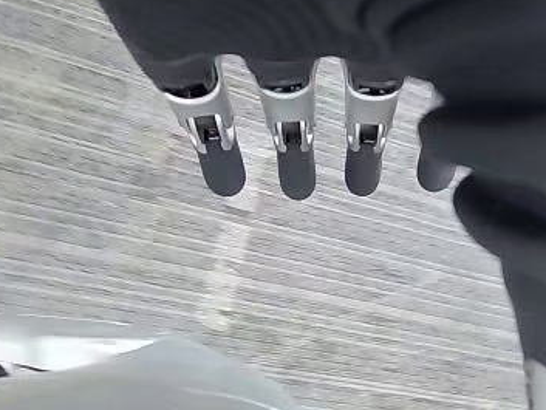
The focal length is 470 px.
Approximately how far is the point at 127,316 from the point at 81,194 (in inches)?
6.36

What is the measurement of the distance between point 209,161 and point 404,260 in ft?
1.845

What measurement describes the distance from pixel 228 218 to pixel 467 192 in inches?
23.32

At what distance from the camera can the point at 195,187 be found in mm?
662

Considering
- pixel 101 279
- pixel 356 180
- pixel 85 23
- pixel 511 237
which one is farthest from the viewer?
pixel 85 23

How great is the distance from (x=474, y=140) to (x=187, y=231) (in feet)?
1.959

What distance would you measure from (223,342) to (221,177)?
1.515ft

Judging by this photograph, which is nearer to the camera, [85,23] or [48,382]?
[48,382]

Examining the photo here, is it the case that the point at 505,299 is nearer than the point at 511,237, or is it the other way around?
the point at 511,237

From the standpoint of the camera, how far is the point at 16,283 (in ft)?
1.933

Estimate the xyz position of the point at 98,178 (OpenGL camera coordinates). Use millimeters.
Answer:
(-212, 30, -643)

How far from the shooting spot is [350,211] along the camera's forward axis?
69.1 centimetres

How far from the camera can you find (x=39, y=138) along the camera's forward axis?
64.8cm

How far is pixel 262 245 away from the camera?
652 mm

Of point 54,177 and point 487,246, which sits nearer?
point 487,246

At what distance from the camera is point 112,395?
19.3 centimetres

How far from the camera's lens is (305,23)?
0.270ft

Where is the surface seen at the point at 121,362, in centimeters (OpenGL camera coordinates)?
(-6.2, -6.7, -21.0)

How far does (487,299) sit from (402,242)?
16.9 centimetres

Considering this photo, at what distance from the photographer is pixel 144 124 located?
678mm

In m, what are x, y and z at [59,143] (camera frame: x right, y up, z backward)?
(-0.257, 0.074, -0.651)

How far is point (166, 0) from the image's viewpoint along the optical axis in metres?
0.083

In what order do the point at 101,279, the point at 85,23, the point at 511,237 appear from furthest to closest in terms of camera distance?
the point at 85,23 > the point at 101,279 > the point at 511,237
